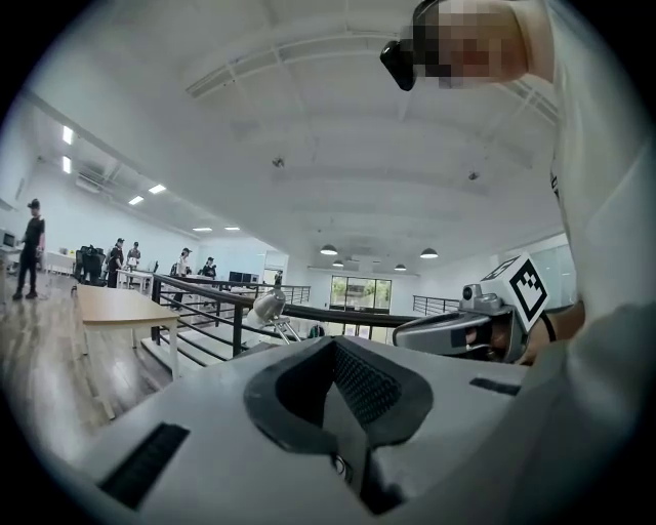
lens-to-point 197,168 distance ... 170 cm.
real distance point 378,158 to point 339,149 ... 73 cm.
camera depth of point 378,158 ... 246 cm.
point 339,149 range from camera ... 238 cm.
